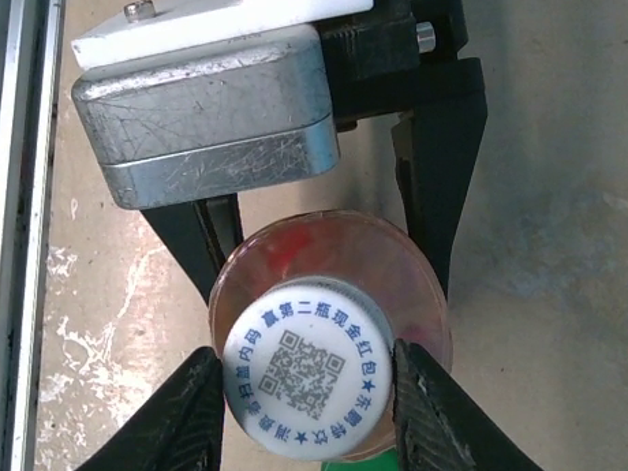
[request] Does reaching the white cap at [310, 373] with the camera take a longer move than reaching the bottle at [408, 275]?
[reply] no
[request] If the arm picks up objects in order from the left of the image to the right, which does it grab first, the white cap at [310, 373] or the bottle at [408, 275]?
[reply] the white cap
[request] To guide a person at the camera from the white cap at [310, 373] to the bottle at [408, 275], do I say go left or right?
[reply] right
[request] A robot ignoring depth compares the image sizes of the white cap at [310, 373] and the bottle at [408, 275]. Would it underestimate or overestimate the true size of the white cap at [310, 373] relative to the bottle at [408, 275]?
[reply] overestimate
